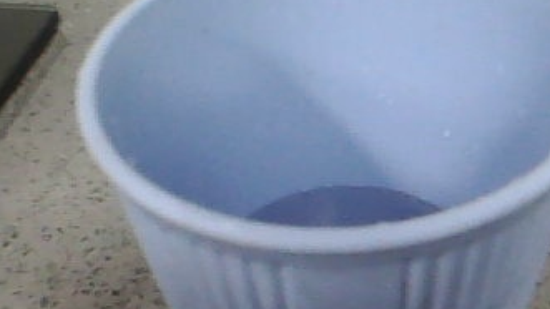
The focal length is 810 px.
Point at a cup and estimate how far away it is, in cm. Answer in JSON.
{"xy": [339, 127], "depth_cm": 17.7}
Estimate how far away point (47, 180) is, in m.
0.28
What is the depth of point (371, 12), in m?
0.16
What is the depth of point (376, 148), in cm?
17.7
